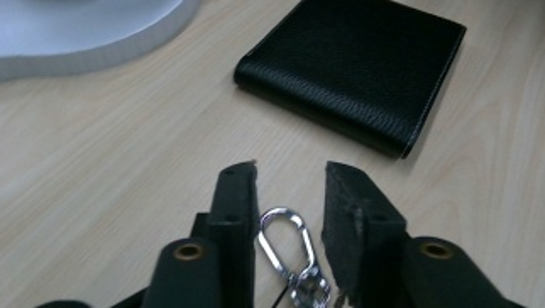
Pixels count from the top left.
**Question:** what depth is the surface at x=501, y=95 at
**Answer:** Around 0.218 meters.

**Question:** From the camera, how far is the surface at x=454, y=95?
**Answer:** Around 0.215 meters.

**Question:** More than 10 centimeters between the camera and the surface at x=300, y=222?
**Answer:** Yes.

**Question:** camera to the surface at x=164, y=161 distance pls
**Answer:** Around 0.175 meters.

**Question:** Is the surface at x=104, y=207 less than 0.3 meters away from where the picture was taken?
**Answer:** Yes.

